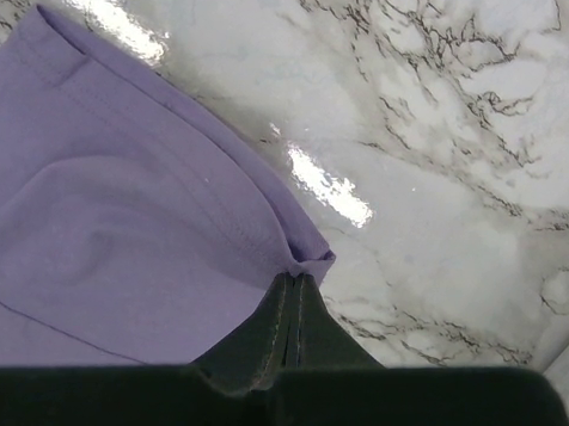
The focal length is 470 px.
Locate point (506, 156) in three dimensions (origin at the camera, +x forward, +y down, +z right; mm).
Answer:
(240, -30, 117)

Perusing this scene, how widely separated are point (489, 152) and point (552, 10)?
75mm

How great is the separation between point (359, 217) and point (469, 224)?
2.44 inches

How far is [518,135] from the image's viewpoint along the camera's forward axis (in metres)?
0.238

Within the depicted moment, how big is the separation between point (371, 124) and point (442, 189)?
5.2 cm

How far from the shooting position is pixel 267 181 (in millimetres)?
215

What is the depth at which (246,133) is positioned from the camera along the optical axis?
0.733 feet

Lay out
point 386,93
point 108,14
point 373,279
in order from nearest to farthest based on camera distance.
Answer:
point 108,14, point 386,93, point 373,279

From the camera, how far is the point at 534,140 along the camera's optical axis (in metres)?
0.240

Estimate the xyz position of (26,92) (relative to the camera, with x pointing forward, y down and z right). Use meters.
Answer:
(0.206, -0.051, -0.109)

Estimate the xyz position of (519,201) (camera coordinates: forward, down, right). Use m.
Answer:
(0.247, -0.007, 0.128)

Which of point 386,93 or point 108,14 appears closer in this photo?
point 108,14

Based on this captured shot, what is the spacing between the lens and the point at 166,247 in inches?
8.91

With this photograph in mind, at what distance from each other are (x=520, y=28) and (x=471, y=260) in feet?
0.400

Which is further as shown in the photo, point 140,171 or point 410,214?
point 410,214

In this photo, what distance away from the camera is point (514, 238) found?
0.828ft

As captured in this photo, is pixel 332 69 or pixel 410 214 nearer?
pixel 332 69

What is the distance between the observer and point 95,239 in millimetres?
221

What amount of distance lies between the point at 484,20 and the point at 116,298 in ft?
0.734

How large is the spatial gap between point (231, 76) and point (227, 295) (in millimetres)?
104

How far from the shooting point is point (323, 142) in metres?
0.228

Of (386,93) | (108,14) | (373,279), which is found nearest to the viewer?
(108,14)

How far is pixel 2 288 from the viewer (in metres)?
0.225
